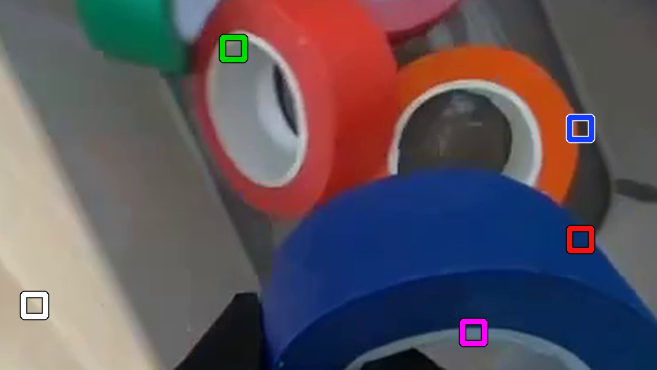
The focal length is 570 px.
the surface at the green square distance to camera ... 15.6 centimetres
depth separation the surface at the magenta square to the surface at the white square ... 14.0 centimetres
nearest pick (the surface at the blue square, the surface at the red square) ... The surface at the red square
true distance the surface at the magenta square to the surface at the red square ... 2.3 centimetres
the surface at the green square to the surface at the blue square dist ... 11.4 centimetres
